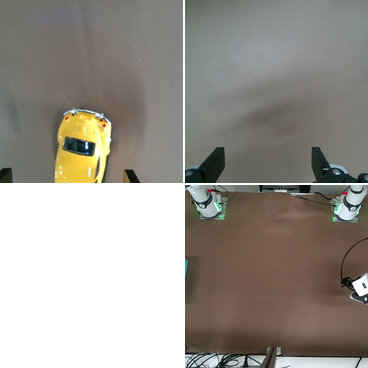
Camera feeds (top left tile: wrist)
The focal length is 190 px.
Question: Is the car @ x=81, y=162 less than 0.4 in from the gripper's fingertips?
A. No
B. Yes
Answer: A

